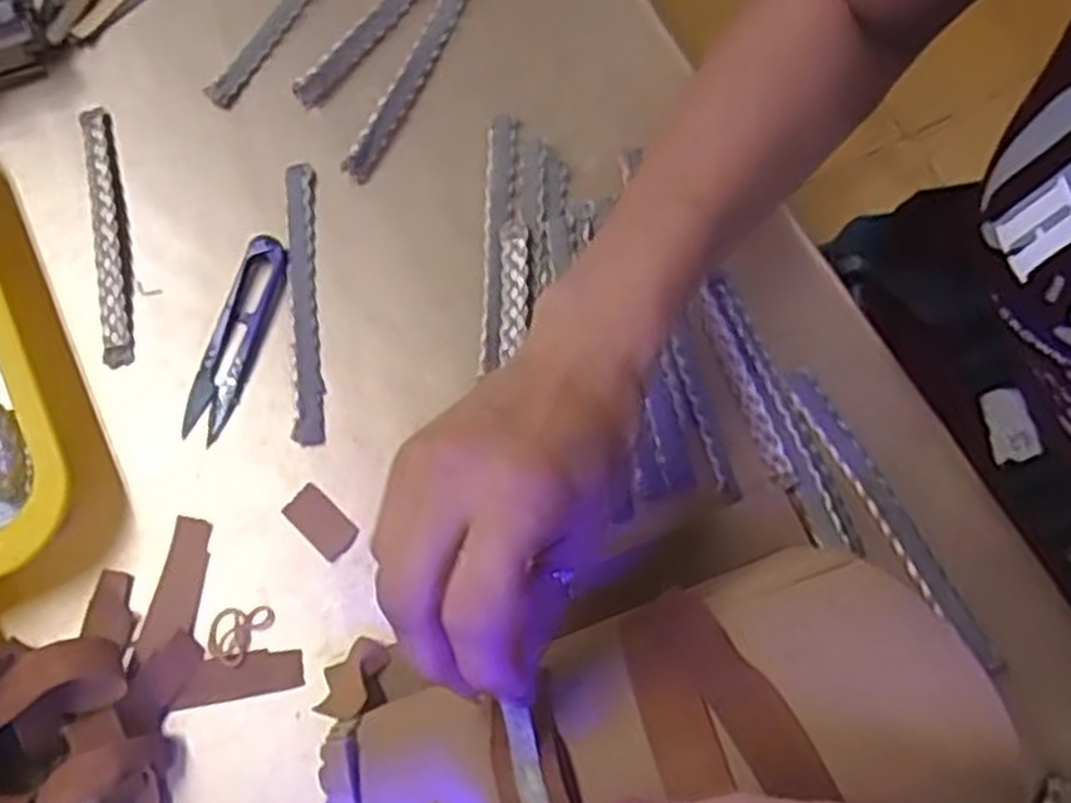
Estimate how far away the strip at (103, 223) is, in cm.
46.5
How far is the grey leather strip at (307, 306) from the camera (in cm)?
44.5
